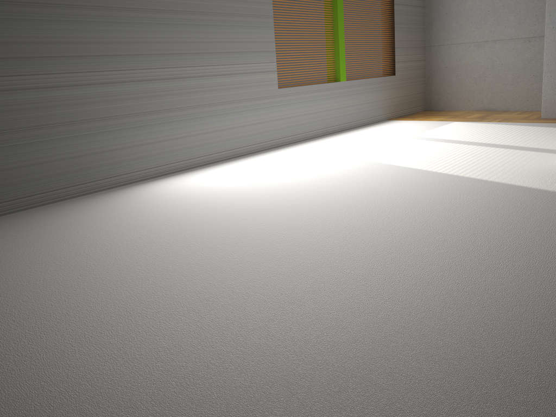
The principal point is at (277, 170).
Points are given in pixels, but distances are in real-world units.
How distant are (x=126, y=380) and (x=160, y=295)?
1.84ft

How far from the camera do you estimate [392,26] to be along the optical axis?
746 centimetres

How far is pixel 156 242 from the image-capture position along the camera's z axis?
2622 millimetres

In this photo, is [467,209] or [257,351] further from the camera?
[467,209]

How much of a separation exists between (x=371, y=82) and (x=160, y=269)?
540cm

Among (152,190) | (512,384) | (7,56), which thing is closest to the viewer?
(512,384)

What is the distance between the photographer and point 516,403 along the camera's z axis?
1.23 meters

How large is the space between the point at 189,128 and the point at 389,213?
238cm

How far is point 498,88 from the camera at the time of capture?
24.8 feet

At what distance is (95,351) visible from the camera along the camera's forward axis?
1608 millimetres

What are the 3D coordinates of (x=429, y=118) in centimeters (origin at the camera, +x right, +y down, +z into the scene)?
(229, -78, 726)

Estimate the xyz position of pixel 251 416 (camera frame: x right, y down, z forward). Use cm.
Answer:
(-7, 64, 125)

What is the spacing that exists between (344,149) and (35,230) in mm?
3150

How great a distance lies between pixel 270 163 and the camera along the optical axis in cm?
462

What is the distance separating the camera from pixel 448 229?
252 cm

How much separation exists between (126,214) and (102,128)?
1.02m

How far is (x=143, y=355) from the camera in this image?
156 centimetres

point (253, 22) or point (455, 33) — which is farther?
point (455, 33)

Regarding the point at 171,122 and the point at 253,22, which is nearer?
the point at 171,122

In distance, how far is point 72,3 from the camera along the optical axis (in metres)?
3.64

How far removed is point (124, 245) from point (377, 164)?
7.96 feet

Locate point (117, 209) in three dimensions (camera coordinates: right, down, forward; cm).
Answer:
(-112, 28, 335)

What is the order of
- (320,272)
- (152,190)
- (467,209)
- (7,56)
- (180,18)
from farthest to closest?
(180,18) > (152,190) > (7,56) > (467,209) > (320,272)
